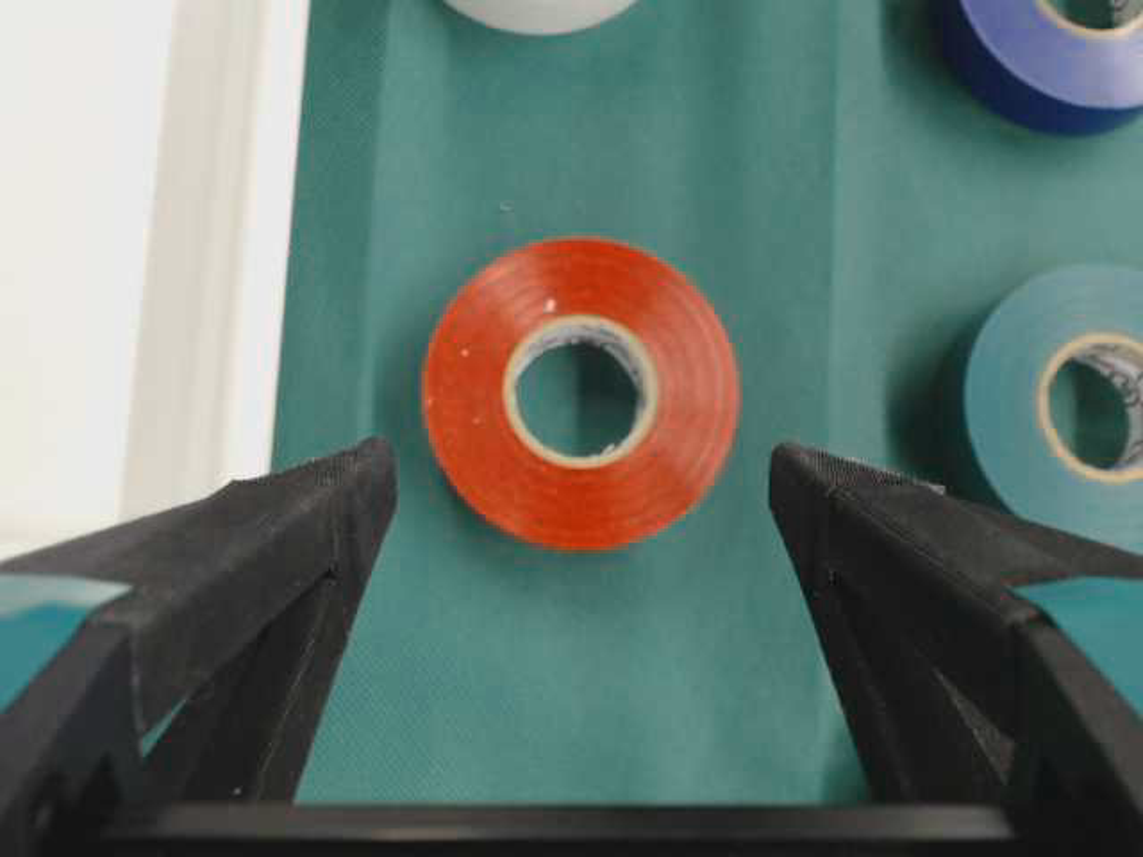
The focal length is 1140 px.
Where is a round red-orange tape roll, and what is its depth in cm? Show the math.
Location: (600, 293)
Opposite edges: (422, 394), (738, 394)
Apparent size = 738 - 422 = 316 px
True size ~ 7.5 cm
Distance = focal length * true size / apparent size = 1140 * 7.5 / 316 = 27.1 cm
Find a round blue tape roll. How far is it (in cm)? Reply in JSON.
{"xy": [1058, 75], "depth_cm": 29.3}
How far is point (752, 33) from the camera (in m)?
0.31
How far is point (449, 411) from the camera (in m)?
0.26
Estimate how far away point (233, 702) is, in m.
0.13
